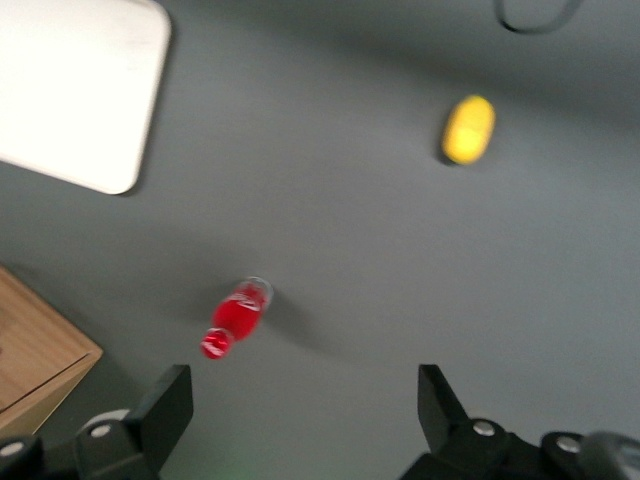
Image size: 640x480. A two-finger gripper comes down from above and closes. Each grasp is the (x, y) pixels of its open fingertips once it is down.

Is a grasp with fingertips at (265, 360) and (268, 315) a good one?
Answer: No

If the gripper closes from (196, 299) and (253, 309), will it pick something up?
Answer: No

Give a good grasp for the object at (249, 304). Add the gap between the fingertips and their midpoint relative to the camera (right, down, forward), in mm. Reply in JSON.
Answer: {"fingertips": [[205, 317], [244, 346]], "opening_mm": 55, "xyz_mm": [-112, 103, 433]}

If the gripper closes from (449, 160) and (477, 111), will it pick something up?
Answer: No

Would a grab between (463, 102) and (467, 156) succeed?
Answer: No

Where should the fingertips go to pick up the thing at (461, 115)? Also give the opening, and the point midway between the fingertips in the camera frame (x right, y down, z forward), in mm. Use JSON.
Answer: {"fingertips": [[440, 124], [489, 138]], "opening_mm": 69, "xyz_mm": [191, -148, 523]}

